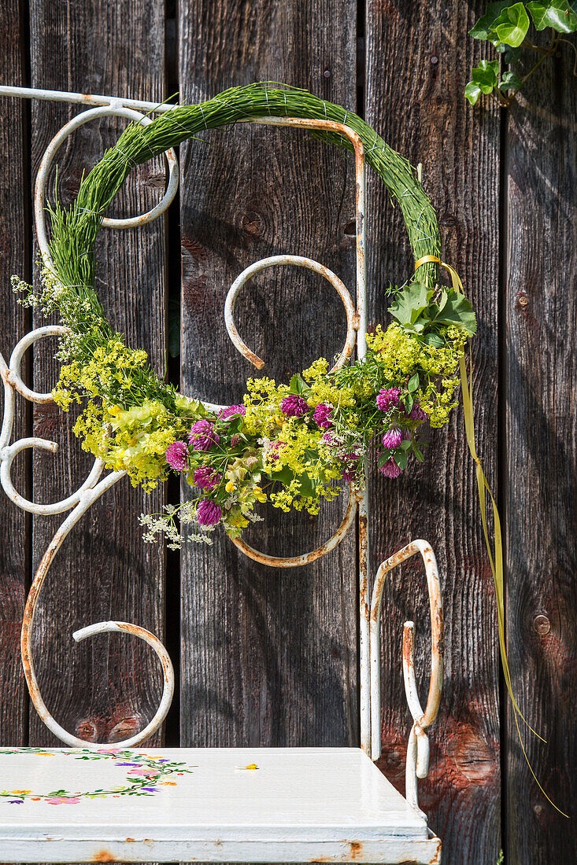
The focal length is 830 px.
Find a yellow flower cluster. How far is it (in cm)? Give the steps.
Position in the image: (118, 423)
Opposite edges: (88, 362), (157, 482)
Size in the image = √((157 - 88)² + (482 - 362)²) = 138 px
Physical size ≈ 11.6 cm
Depth = focal length × physical size / size in the image = 830 × 11.6 / 138 = 69.8 cm
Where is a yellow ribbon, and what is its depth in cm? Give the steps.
Position in the image: (497, 524)
Opposite edges: (432, 255), (562, 813)
Size in the image = √((562 - 432)² + (813 - 255)²) = 573 px
Physical size ≈ 52.8 cm
Depth = focal length × physical size / size in the image = 830 × 52.8 / 573 = 76.5 cm
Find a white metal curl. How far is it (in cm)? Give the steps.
Position in the image: (87, 632)
Opposite edges: (83, 492), (101, 746)
Size in the image = √((101 - 83)² + (746 - 492)²) = 255 px
Physical size ≈ 23.5 cm
Depth = focal length × physical size / size in the image = 830 × 23.5 / 255 = 76.5 cm
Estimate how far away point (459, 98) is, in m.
0.839
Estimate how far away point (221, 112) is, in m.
0.742
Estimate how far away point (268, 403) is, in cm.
70.2
